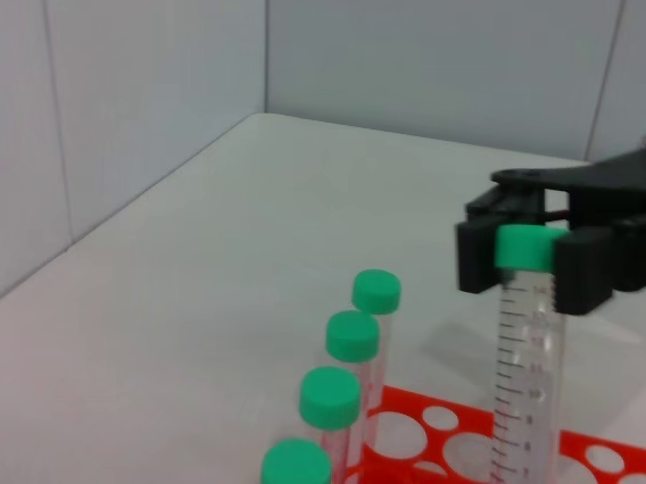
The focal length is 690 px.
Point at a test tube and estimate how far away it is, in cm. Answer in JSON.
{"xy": [296, 460], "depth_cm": 20.2}
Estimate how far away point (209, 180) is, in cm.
64.3
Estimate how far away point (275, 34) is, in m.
0.799
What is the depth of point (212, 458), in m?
0.350
